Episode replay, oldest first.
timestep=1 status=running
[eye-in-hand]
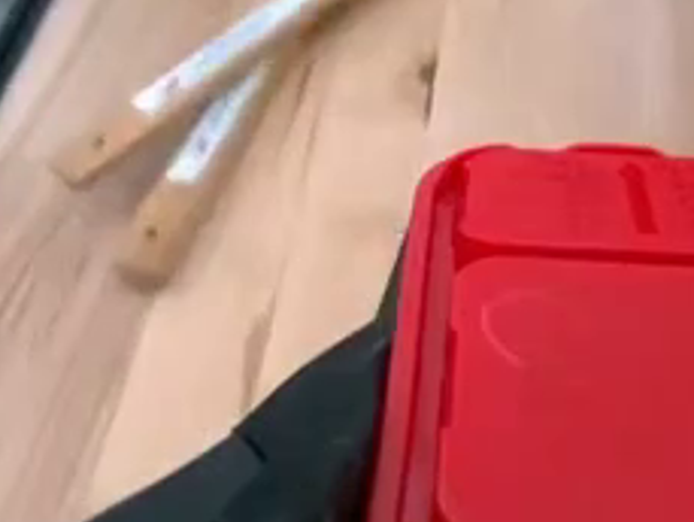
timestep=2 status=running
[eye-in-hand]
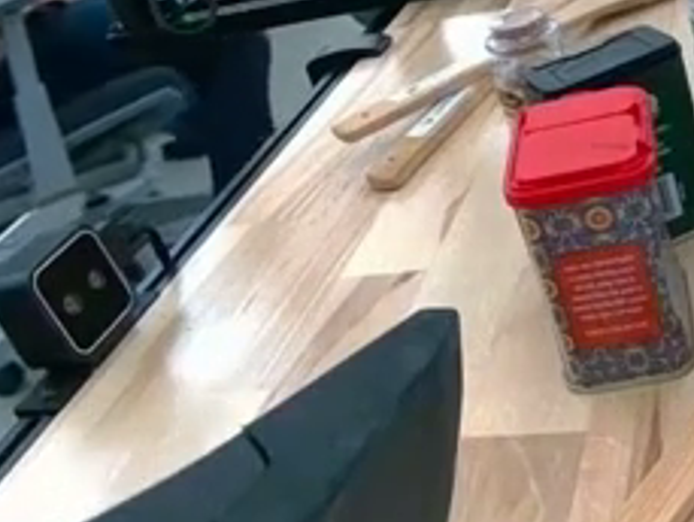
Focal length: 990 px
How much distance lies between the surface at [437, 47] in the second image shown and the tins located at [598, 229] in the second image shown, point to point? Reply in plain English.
About 417 millimeters.

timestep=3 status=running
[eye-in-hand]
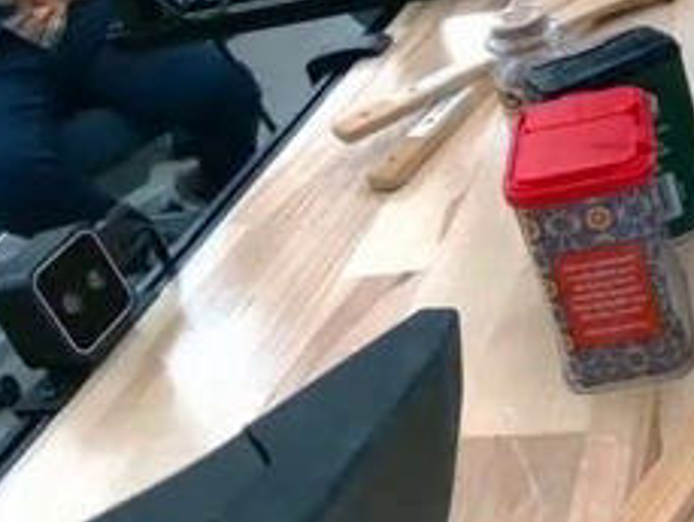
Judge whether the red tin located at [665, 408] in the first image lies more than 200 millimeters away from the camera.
No.

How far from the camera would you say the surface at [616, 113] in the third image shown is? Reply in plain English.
Roughly 306 millimeters.

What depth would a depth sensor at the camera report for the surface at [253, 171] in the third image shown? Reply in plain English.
Roughly 598 millimeters.

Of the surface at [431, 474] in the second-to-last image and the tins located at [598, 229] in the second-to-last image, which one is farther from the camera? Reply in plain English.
The tins located at [598, 229] in the second-to-last image is more distant.

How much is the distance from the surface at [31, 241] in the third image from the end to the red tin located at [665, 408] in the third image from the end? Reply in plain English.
I get 342 millimeters.

